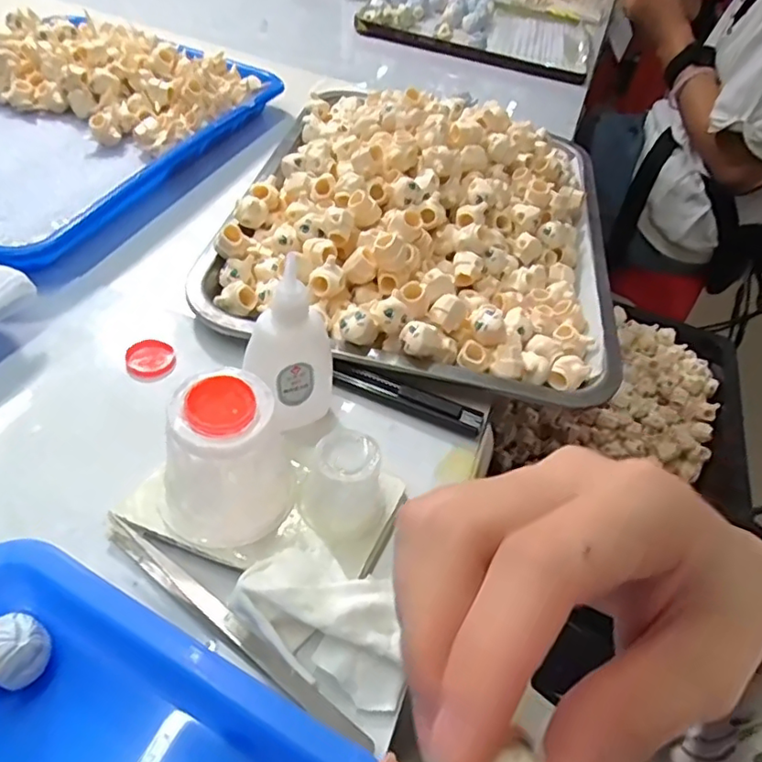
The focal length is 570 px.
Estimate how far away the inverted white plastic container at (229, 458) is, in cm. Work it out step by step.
Edges: (226, 367), (226, 548)
Actual size ≈ 7.4 cm
Apparent size = 548 - 367 = 181 px
Depth = focal length × actual size / apparent size = 570 × 7.4 / 181 = 23.3 cm
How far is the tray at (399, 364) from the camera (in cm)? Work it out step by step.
Edges: (187, 275), (622, 367)
Actual size ≈ 31.9 cm
Apparent size = √((622 - 187)² + (367 - 275)²) = 445 px
Depth = focal length × actual size / apparent size = 570 × 31.9 / 445 = 40.9 cm
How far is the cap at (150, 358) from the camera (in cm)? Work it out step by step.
Edges: (125, 360), (176, 360)
Actual size ≈ 2.8 cm
Apparent size = 176 - 125 = 51 px
Depth = focal length × actual size / apparent size = 570 × 2.8 / 51 = 31.3 cm
